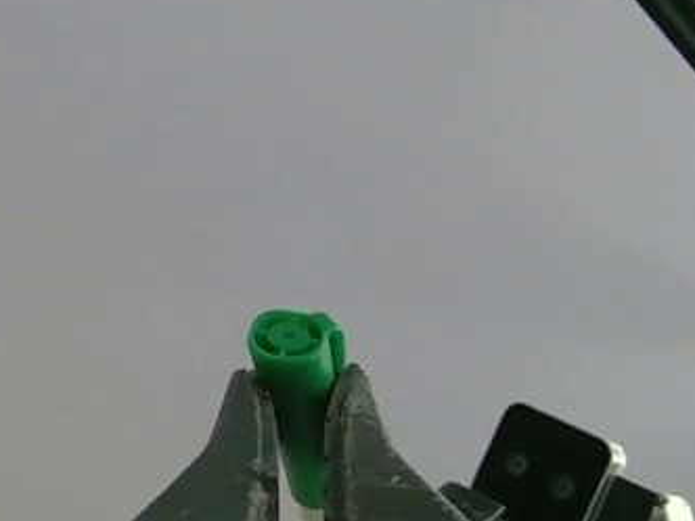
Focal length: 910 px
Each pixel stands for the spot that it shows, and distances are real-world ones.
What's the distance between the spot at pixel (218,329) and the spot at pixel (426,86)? The distance is about 0.280 metres.
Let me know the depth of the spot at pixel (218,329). I'd say 0.780 metres.
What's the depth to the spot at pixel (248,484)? Roughly 0.096 metres from the viewpoint.
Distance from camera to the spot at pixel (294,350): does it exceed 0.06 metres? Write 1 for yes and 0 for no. 1
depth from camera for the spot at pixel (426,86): It's 0.804 metres away.
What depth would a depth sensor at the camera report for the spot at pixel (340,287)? Estimated at 0.795 metres.
